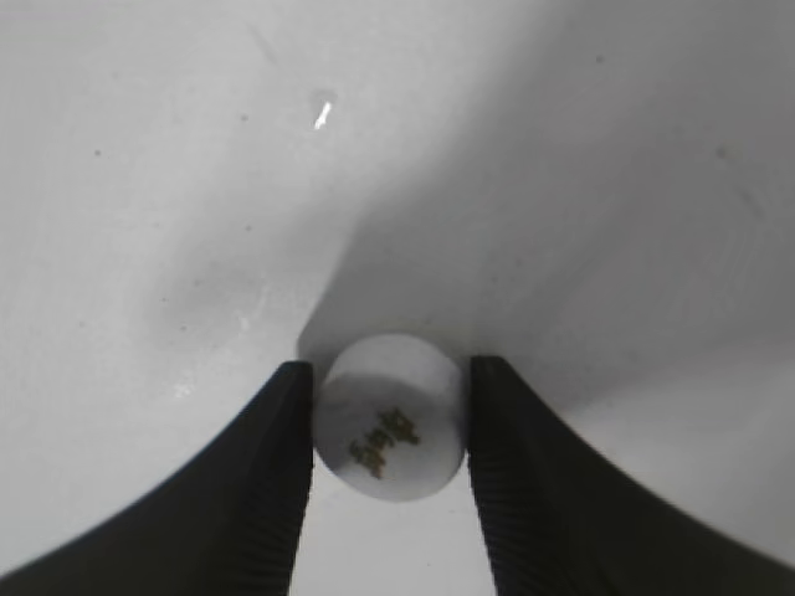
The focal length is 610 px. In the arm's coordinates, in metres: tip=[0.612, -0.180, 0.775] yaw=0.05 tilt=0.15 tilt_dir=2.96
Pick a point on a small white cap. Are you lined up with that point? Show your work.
Small white cap: pixel (391, 432)
Going straight down, the gripper lands at: (394, 403)
Gap right in the image ≈ 0.001 m
Gap up in the image ≈ 0.004 m
Image right, in the arm's axes = (cos(yaw), sin(yaw)) = (cos(0.05), sin(0.05)) = (0.999, 0.050)
Image up, in the arm's axes = (-sin(yaw), cos(yaw)) = (-0.050, 0.999)
Move = gap right × image right + gap up × image up = 0.001 × (0.999, 0.050) + 0.004 × (-0.050, 0.999) = (0.001, 0.004) m
Goal = tip + move = (0.612, -0.180) + (0.001, 0.004) = (0.613, -0.176) m
Distance to move = √(0.001² + 0.004²) = 0.004 m
Lined up (within 0.02 m)? 0.004 < 0.02, so yes
